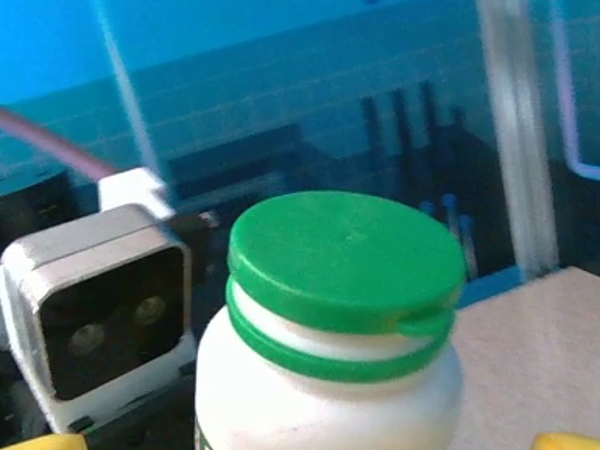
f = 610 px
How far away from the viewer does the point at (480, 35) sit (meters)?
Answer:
Maybe 0.833 m.
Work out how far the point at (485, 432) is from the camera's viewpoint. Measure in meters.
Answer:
Estimated at 0.580 m.
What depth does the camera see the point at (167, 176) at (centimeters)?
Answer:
Approximately 74.9 cm.
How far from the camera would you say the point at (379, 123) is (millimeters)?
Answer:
About 817 mm.
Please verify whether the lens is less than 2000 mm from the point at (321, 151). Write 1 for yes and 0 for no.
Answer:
1
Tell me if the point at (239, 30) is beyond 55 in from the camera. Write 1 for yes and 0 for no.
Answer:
0
